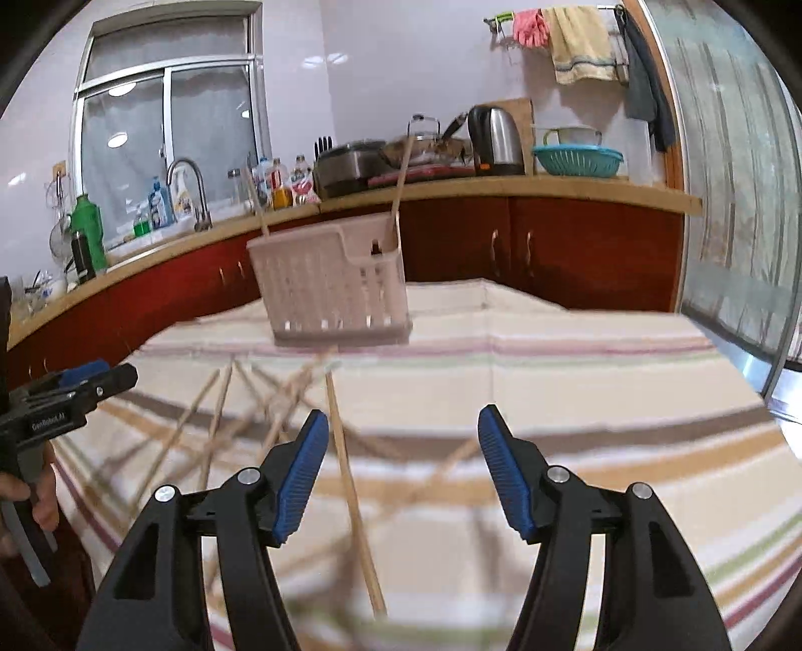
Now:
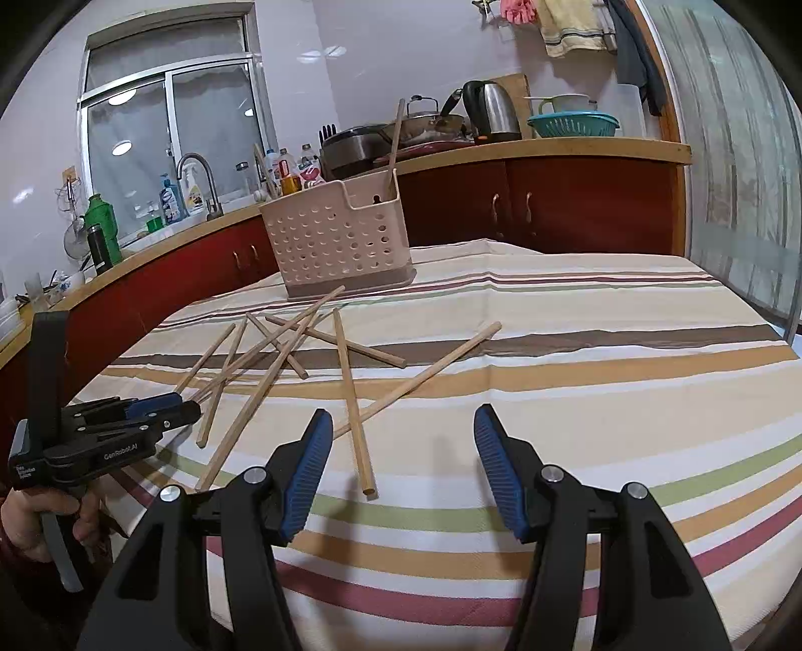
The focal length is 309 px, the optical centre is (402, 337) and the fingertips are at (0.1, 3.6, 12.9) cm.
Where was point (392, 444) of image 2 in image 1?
[400, 563]
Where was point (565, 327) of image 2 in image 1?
[568, 419]
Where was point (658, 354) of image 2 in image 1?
[657, 455]
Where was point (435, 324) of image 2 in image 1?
[435, 408]
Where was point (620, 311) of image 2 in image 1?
[624, 396]
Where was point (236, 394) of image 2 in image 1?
[226, 471]
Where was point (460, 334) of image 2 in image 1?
[461, 425]
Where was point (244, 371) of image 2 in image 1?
[233, 442]
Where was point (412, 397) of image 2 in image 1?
[416, 505]
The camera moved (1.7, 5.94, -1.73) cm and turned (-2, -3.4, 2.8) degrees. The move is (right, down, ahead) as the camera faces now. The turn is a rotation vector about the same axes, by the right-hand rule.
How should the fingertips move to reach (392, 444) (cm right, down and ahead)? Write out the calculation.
In image 1: (400, 563)
Lens distortion: too large to triangulate
Depth by eye ~ 15.9 cm
Right of the camera ~ -0.5 cm
Down from the camera ~ 5.8 cm
Offset = (right, down, depth) - fingertips = (-0.5, 5.8, 15.9) - (0.1, 3.6, 12.9) = (-0.6, 2.2, 3.0) cm
Would the fingertips close on that exact spot? no
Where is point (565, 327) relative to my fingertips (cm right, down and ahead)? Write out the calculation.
In image 1: (568, 419)
Lens distortion: too large to triangulate
Depth by eye ~ 21.9 cm
Right of the camera ~ 12.8 cm
Down from the camera ~ -0.8 cm
Offset = (right, down, depth) - fingertips = (12.8, -0.8, 21.9) - (0.1, 3.6, 12.9) = (12.7, -4.4, 9.0) cm
Would the fingertips close on that exact spot? no
